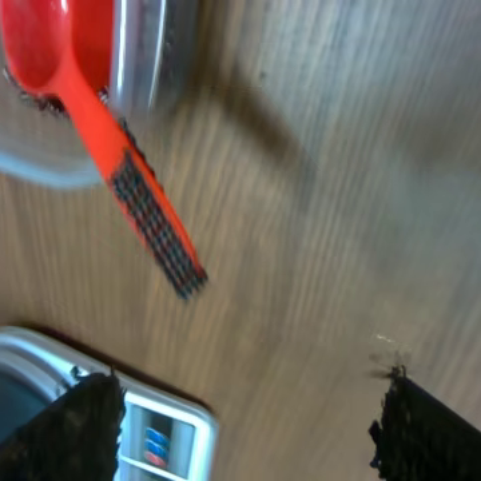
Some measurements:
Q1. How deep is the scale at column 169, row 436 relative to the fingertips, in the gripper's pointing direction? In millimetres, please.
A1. Looks like 151 mm.

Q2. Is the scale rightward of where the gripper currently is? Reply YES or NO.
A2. NO

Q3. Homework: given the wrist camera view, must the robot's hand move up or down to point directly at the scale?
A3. Shift down, then it points at the scale.

